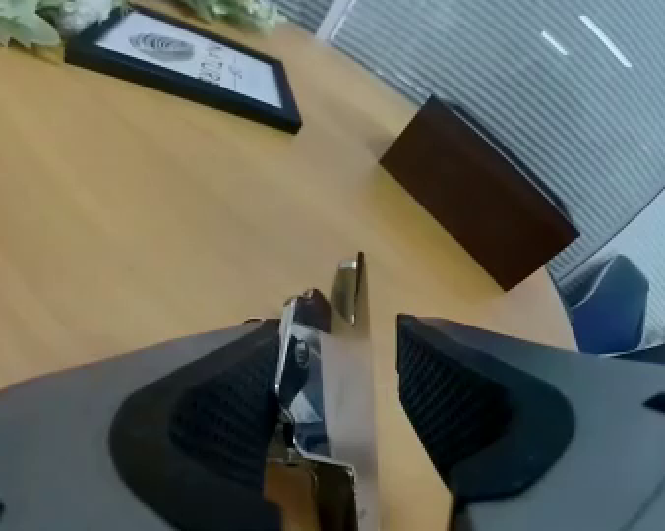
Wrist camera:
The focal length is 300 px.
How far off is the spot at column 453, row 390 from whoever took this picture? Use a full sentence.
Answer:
The range from the camera to the spot at column 453, row 390 is 77 mm.
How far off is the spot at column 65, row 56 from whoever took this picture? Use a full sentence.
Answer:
The range from the camera to the spot at column 65, row 56 is 132 mm.
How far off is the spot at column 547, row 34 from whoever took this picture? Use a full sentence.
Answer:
The range from the camera to the spot at column 547, row 34 is 467 mm.
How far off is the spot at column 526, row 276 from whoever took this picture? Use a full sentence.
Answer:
The range from the camera to the spot at column 526, row 276 is 279 mm.
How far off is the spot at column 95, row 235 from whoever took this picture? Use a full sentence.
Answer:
The range from the camera to the spot at column 95, row 235 is 112 mm.
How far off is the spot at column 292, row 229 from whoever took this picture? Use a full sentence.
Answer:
The range from the camera to the spot at column 292, row 229 is 183 mm.
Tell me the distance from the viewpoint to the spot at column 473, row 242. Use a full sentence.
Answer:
The camera is separated from the spot at column 473, row 242 by 294 mm.
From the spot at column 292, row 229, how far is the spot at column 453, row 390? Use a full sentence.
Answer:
The 3D distance between the spot at column 292, row 229 and the spot at column 453, row 390 comes to 132 mm.
